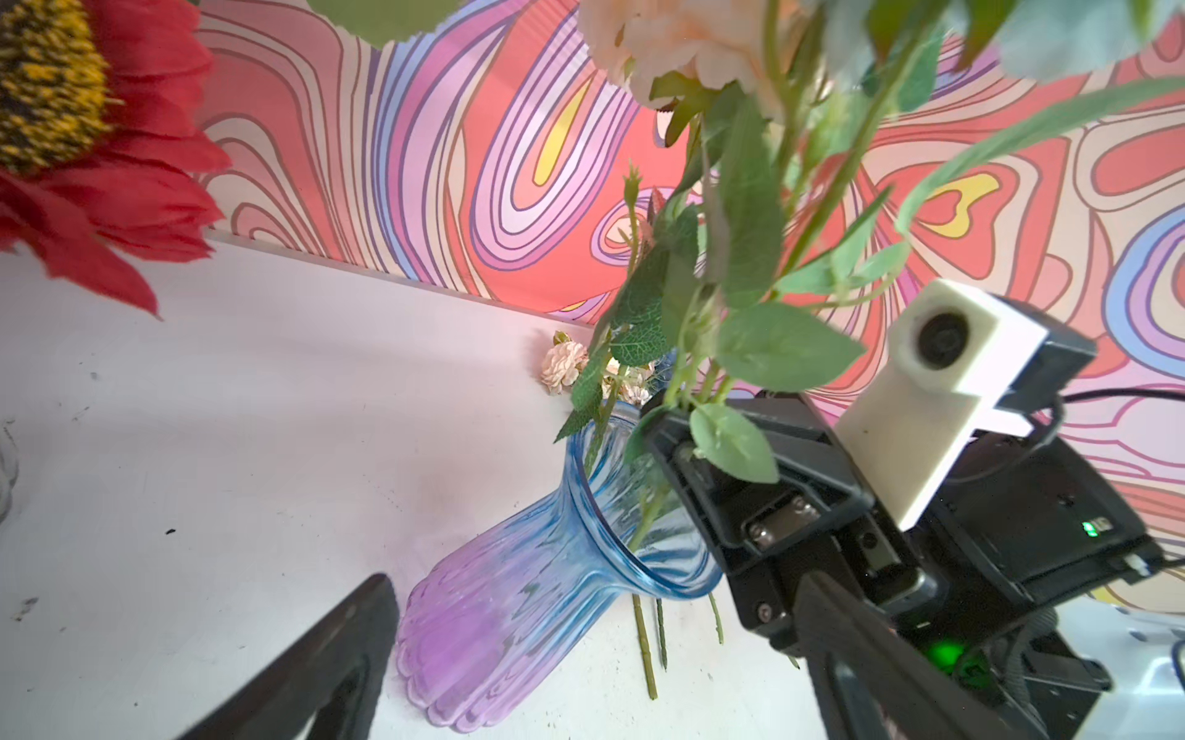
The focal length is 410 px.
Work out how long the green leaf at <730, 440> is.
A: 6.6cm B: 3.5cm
B: 3.5cm
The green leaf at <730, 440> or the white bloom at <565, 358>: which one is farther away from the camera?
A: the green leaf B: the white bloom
B: the white bloom
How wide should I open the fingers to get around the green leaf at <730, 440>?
1.9cm
